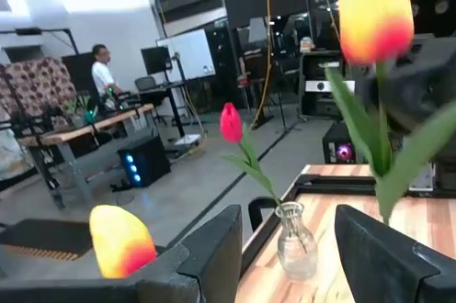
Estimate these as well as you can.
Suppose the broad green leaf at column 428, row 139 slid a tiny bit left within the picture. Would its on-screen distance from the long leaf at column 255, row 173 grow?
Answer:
no
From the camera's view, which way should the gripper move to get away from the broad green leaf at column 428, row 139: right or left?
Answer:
left
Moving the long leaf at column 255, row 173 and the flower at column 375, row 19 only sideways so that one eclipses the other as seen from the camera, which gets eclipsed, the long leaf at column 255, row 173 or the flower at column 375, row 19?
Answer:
the long leaf
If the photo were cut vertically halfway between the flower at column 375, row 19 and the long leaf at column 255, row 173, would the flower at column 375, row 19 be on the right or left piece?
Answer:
right
